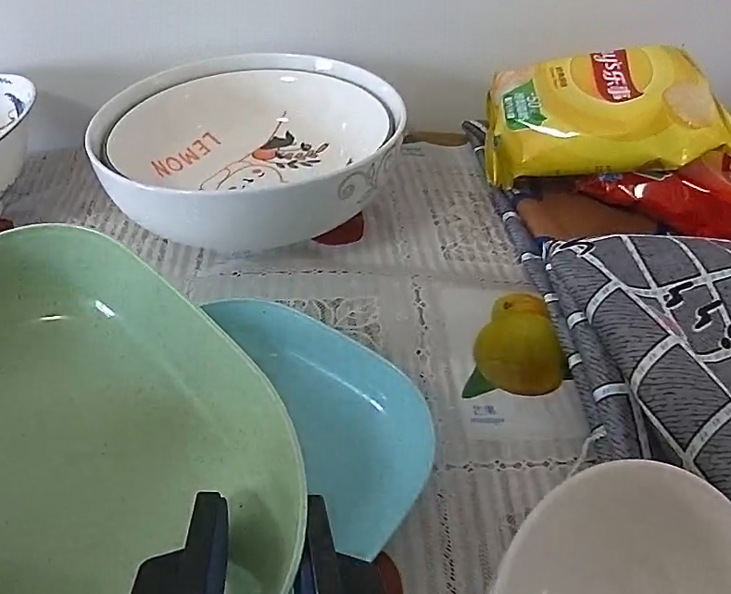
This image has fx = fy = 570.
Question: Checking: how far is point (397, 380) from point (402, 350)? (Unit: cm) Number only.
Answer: 4.8

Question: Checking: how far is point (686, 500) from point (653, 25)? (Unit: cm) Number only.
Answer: 43.3

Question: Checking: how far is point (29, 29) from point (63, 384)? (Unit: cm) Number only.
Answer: 37.4

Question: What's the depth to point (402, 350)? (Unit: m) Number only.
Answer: 0.291

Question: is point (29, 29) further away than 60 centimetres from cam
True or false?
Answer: False

